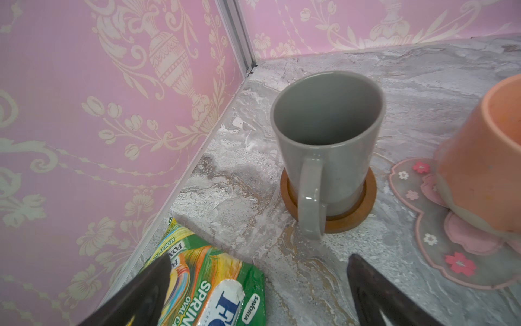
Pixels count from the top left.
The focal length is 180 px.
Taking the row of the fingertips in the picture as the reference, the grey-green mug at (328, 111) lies above it.
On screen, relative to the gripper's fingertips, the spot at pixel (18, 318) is lower.
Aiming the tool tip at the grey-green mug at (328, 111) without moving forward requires 0.068 m to the right and 0.047 m up.
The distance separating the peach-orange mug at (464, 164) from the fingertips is 0.174 m.
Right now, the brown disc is 0.128 m from the gripper tips.
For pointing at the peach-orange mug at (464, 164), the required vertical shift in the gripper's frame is up.
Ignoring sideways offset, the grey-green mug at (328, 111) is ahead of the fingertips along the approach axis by 0.117 m.
